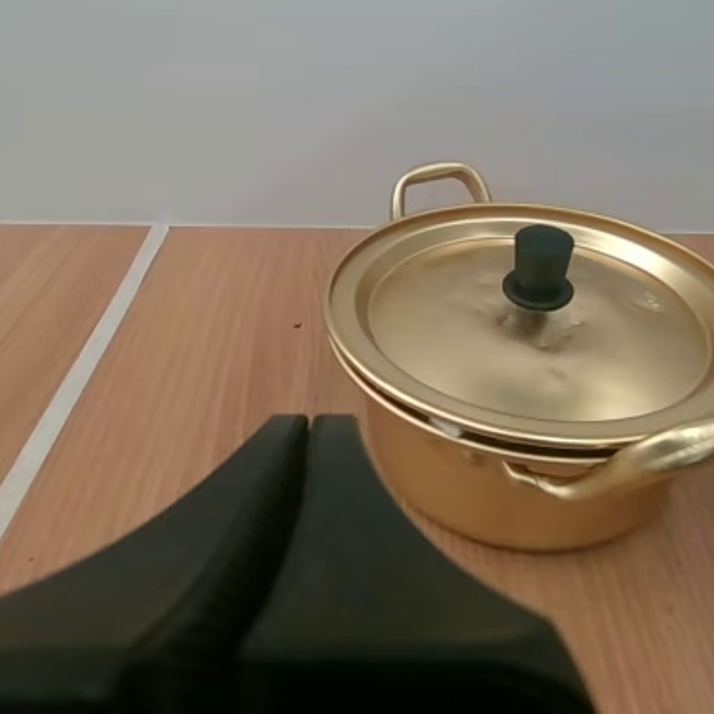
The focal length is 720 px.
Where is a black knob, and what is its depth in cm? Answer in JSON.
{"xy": [536, 267], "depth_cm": 27.0}
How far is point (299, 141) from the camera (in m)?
0.46
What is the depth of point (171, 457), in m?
0.31
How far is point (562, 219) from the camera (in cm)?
34.9
